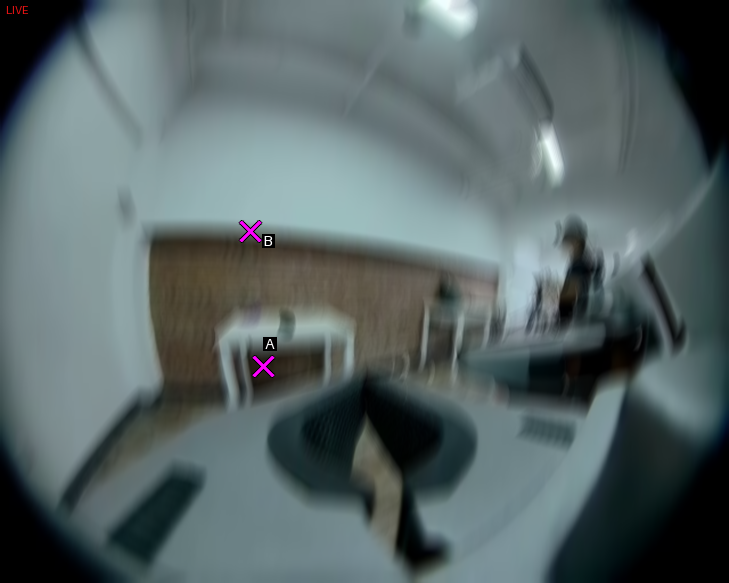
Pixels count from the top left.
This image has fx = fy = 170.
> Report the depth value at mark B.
1.14 m
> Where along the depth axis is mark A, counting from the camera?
1.34 m
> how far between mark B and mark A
1.14 m
